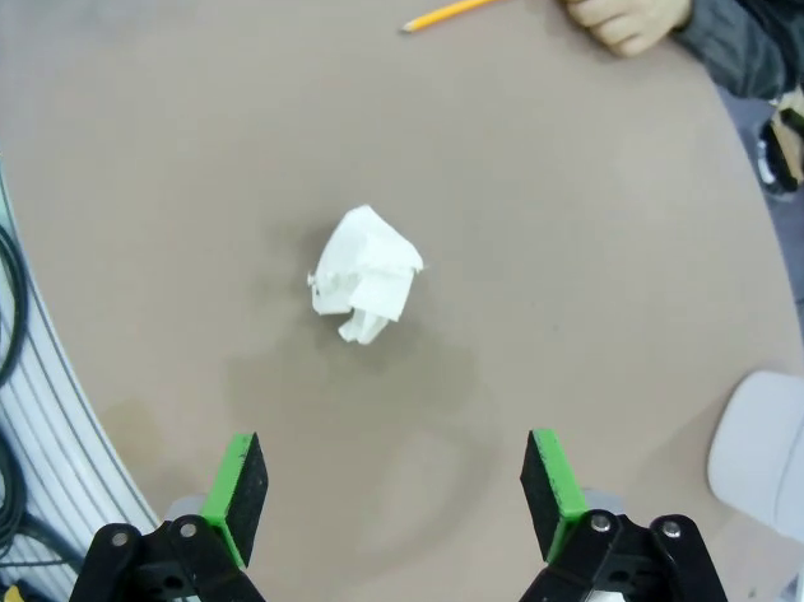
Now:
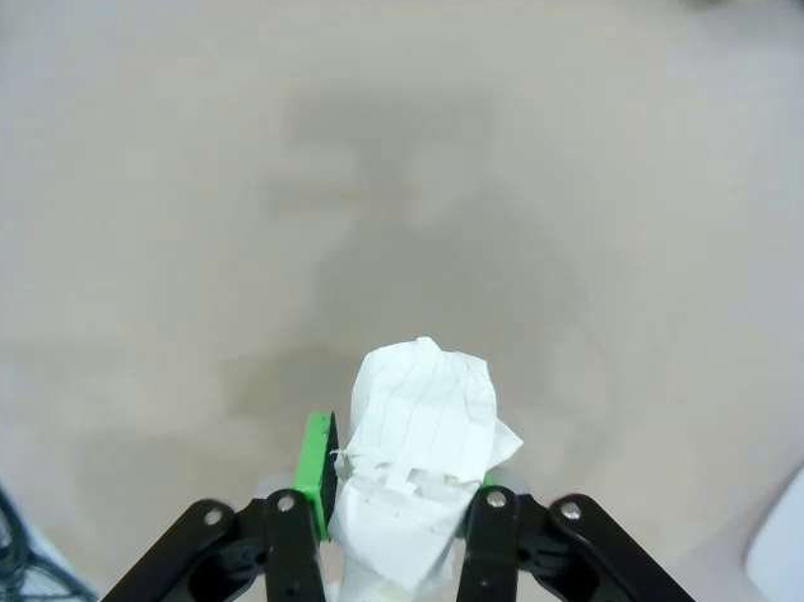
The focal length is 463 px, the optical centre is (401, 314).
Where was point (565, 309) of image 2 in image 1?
[540, 226]
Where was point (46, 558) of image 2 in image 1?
[42, 519]
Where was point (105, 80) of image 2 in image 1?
[265, 59]
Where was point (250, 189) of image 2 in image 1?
[359, 135]
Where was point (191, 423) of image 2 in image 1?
[290, 288]
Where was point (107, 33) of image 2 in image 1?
[269, 31]
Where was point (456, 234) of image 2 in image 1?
[477, 175]
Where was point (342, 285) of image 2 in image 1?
[409, 197]
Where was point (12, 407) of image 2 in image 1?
[117, 282]
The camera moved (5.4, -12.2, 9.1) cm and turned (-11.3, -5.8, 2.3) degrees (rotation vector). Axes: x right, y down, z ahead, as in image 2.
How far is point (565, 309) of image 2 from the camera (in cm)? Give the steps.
Same point in image 1: (540, 226)
Lens distortion: small
Without the rotation = (540, 226) rotated by (11.3, 5.8, -2.3) degrees = (598, 114)
Parallax in y = 114 - 309 = -195 px
Pixels from centre = 114 - 314 = -200 px
Depth = (focal length * move down - pixels from centre * move ahead) / parallax = (463 * (-12.2) - (-200) * 9.1) / (-195) = (-5648.6 - (-1820)) / (-195) = -3828.6 / (-195) = 19.6 cm
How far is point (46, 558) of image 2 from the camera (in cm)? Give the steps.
Same point in image 1: (42, 519)
Lens distortion: too large to triangulate
Depth: about 38.9 cm
